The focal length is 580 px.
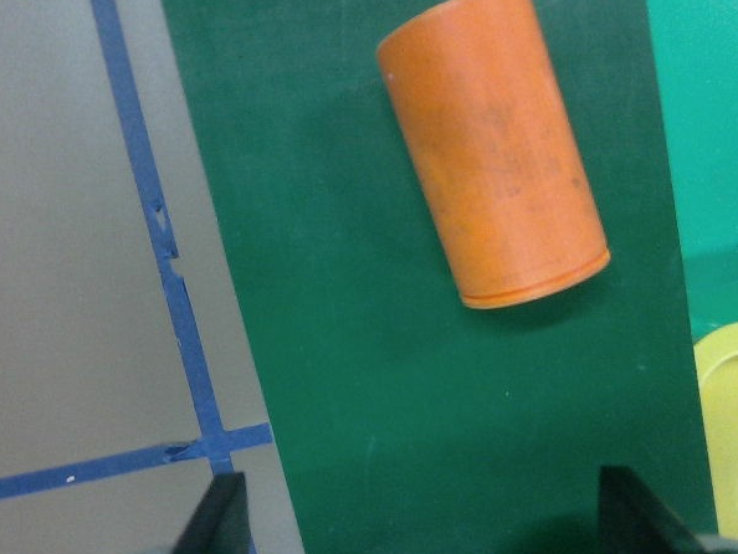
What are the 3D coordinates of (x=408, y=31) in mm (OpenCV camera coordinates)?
(10, -64, 151)

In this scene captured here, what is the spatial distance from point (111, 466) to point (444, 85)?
225mm

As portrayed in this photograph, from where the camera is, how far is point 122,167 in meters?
0.25

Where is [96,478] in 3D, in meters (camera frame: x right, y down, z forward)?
(-0.125, 0.092, 0.266)

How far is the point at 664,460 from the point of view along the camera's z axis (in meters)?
0.20

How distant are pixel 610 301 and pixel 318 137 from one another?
0.11 meters

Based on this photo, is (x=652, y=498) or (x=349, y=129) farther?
(x=349, y=129)

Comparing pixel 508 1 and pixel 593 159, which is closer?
pixel 508 1

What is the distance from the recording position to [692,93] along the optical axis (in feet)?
0.83

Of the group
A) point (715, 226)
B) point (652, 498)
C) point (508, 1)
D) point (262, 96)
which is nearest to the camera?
point (652, 498)

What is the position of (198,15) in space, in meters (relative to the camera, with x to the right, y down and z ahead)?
(-0.051, -0.079, 0.174)

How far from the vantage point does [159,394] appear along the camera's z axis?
0.26 metres

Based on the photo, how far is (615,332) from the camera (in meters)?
0.20

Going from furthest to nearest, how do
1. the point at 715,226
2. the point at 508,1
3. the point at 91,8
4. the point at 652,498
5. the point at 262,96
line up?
the point at 715,226
the point at 91,8
the point at 262,96
the point at 508,1
the point at 652,498

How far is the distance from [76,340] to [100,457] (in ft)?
0.18

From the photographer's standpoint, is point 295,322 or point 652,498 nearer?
point 652,498

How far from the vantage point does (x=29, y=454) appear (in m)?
0.26

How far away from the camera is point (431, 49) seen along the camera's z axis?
5.85 inches

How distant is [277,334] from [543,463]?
10.2 cm

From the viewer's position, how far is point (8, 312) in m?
0.25

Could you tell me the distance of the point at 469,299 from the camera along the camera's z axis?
171 mm

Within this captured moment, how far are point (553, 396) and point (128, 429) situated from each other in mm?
186

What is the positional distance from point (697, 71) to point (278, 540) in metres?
0.29
